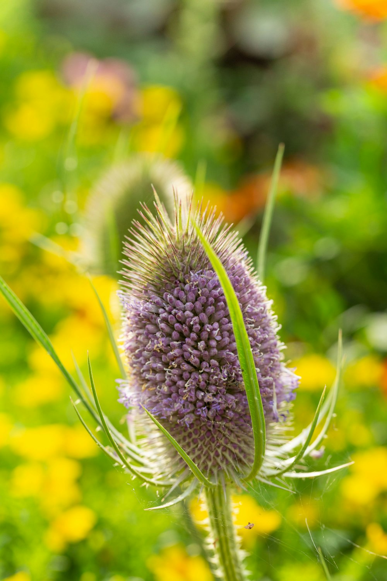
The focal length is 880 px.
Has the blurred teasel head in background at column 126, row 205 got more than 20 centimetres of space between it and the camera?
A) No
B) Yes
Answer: B
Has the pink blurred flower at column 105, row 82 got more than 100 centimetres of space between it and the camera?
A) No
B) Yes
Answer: A
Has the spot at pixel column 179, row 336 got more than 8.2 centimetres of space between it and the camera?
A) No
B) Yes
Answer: B
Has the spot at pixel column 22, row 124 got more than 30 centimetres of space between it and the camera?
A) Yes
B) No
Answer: A
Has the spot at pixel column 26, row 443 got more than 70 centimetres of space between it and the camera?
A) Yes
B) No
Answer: B
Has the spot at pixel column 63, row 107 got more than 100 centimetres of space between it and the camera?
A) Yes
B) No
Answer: B
